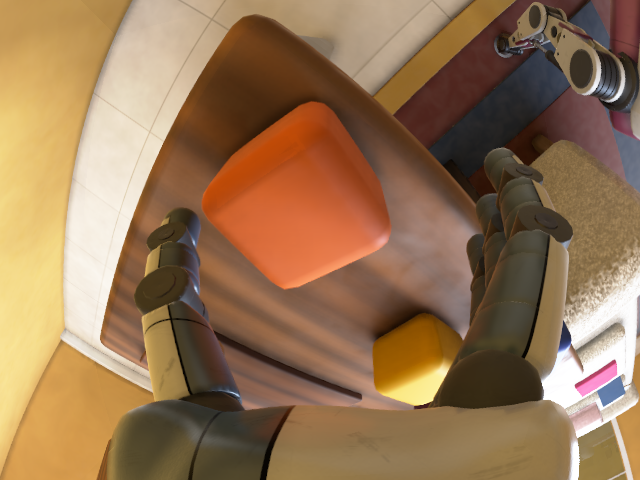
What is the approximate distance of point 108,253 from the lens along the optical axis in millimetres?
1292

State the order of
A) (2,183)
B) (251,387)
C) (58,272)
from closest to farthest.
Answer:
1. (251,387)
2. (2,183)
3. (58,272)

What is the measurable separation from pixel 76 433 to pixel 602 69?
3355 mm

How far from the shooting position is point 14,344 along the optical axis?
0.971 metres

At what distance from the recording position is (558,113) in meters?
0.726

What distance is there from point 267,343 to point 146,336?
17.9 cm

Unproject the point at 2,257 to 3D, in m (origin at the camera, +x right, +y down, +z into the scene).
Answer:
(-1.201, 0.066, 0.680)

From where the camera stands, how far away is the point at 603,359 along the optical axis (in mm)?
745

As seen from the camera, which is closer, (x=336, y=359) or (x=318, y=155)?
(x=318, y=155)

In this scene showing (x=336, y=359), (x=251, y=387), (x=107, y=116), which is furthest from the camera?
(x=107, y=116)

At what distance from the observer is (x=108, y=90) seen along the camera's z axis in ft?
2.615

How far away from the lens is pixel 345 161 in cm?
9.7

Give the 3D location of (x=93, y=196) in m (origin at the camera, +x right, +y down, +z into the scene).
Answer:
(-1.020, -0.196, 1.079)

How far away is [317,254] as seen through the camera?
0.115m

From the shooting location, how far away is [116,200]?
3.575 feet

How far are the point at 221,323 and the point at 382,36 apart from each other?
83.8 centimetres

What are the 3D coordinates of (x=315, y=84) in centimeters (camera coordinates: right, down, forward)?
(-0.2, -6.8, 12.0)

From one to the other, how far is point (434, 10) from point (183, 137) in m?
0.872

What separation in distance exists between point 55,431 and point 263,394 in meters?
2.747

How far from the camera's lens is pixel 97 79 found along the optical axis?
764 millimetres

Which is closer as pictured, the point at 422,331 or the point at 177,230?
the point at 177,230

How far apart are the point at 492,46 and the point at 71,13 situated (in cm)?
116.8

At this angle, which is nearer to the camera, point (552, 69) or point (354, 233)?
point (354, 233)
